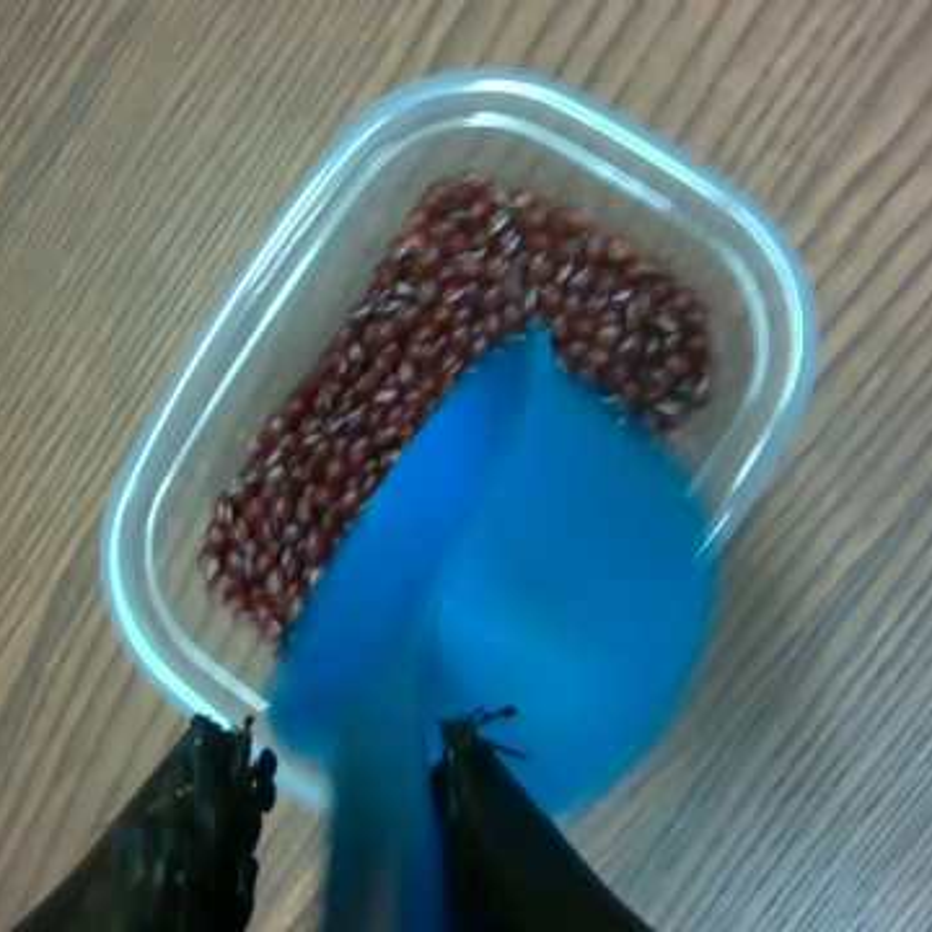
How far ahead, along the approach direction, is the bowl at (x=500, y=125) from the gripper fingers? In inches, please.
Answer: approximately 5.0 inches
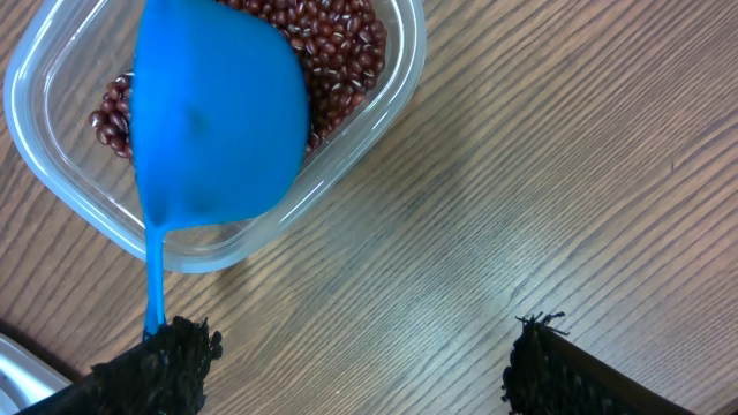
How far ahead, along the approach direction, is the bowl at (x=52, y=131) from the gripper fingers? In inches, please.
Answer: approximately 3.0 inches
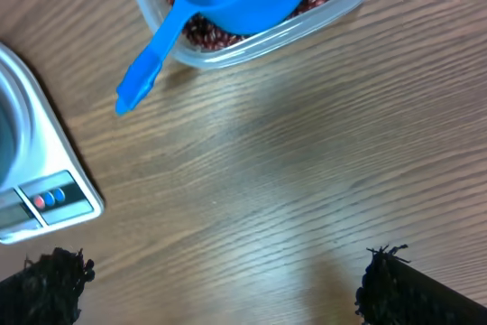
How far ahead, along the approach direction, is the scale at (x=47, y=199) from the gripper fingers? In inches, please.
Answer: approximately 7.8 inches
